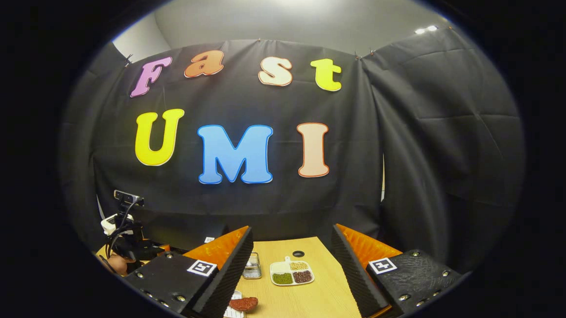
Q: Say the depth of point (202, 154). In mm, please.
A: roughly 661 mm
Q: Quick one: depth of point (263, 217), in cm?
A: roughly 71.5 cm
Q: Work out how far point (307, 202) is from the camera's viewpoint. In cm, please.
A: roughly 75.7 cm
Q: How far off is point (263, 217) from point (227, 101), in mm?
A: roughly 663 mm
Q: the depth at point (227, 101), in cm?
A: roughly 68.2 cm
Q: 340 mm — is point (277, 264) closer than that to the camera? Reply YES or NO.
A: NO
